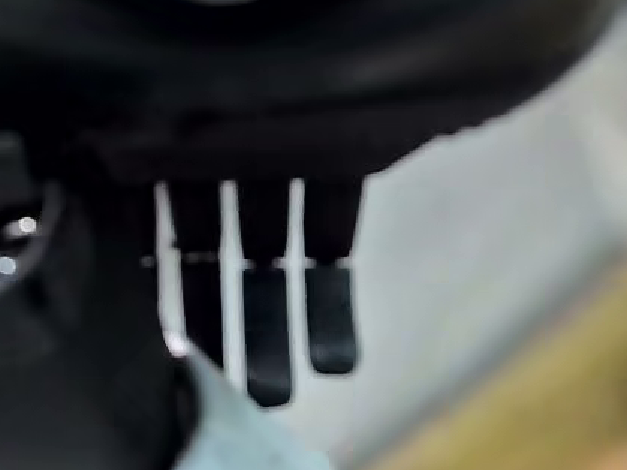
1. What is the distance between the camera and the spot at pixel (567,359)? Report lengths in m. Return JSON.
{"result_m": 0.346}
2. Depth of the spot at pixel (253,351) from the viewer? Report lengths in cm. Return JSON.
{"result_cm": 13.0}
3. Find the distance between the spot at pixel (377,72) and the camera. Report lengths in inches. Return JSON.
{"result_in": 2.2}
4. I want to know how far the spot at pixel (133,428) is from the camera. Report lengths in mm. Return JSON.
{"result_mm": 70}
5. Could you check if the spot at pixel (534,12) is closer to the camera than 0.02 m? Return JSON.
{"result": false}
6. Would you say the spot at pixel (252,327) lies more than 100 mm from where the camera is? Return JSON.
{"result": true}
